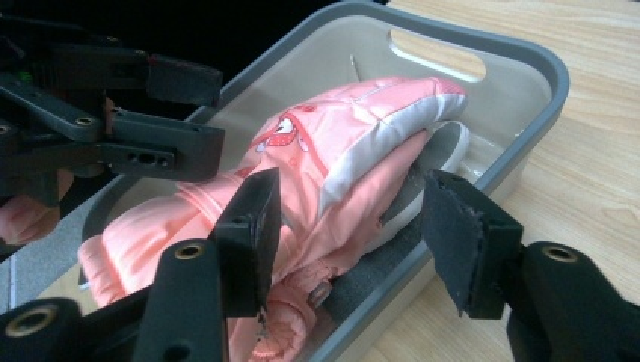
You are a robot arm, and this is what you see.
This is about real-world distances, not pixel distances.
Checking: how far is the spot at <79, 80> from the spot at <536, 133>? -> 221 mm.
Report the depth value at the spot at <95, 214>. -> 226 mm.
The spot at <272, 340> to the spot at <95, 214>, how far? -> 165 mm.
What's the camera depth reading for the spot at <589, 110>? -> 240 mm.
